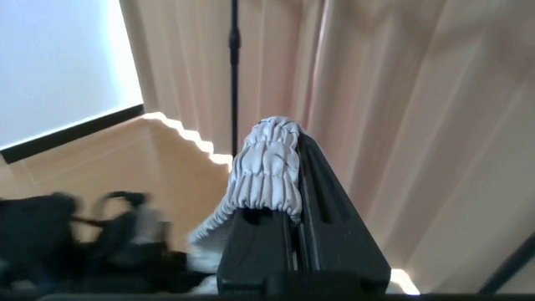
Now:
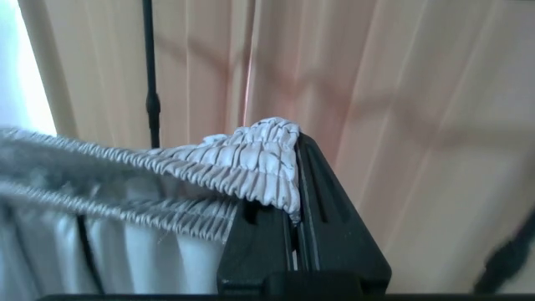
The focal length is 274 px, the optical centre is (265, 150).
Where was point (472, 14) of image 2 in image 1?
out of view
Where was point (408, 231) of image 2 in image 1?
[483, 172]
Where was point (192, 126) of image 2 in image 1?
[265, 67]
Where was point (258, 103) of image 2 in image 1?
[334, 38]
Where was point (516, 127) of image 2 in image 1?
out of view
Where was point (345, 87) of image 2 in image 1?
[430, 16]
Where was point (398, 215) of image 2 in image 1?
[474, 155]
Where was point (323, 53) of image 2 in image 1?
out of view
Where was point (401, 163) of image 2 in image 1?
[485, 98]
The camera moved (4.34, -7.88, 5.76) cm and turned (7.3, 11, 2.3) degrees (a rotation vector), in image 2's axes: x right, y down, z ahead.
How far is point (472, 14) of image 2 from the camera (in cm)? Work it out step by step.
Same point in image 1: out of view, so can't triangulate
Depth ≈ 46.7 cm
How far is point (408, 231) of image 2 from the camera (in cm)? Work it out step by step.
Same point in image 1: (483, 172)
Lens distortion: small
Corrected for the turn = (483, 172) rotated by (-7.3, -11, -2.3) degrees = (411, 196)
Shift in y = 196 - 231 = -35 px
Pixels from centre = 196 - 150 = 46 px
Depth = (focal length × move down - pixels from centre × move ahead) / shift = (274 × (-7.88) - 46 × 5.76) / (-35) = (-2159.12 - 264.96) / (-35) = -2424.08 / (-35) = 69.3 cm
